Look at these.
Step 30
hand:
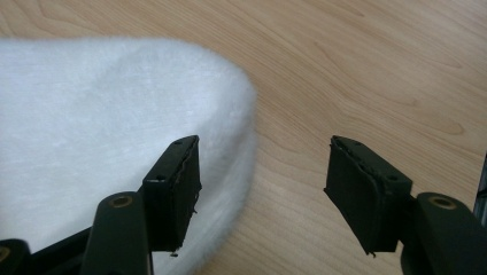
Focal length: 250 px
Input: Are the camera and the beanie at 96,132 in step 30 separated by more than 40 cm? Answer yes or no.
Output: No
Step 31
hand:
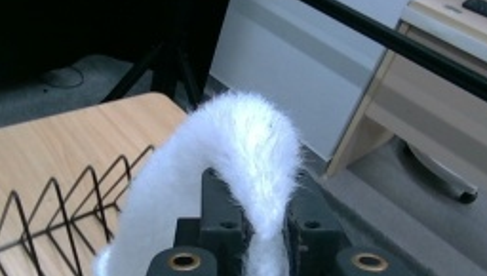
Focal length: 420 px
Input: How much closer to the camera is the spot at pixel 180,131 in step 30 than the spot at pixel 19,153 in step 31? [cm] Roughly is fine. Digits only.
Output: 41
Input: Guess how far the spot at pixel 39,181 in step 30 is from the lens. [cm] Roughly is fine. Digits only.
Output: 14
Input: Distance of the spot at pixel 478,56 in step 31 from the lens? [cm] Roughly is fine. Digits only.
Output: 123
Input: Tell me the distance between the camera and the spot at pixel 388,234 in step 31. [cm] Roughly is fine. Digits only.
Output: 155
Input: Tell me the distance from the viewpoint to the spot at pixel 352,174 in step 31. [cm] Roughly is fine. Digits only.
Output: 181
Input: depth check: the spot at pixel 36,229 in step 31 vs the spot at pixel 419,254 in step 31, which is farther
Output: spot at pixel 419,254 in step 31
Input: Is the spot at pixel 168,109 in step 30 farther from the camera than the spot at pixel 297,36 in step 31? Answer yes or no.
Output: No
